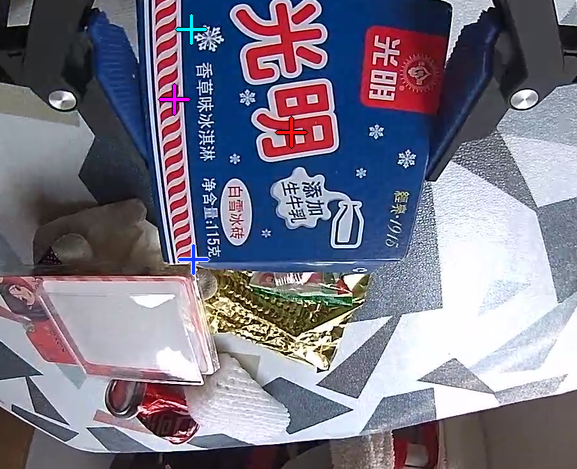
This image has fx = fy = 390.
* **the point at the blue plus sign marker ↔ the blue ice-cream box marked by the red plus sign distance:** 4.9 centimeters
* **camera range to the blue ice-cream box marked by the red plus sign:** 10.0 centimeters
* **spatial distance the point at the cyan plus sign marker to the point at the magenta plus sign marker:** 1.9 centimeters
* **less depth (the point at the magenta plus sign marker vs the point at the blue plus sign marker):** the point at the magenta plus sign marker
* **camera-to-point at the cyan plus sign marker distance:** 8.4 centimeters
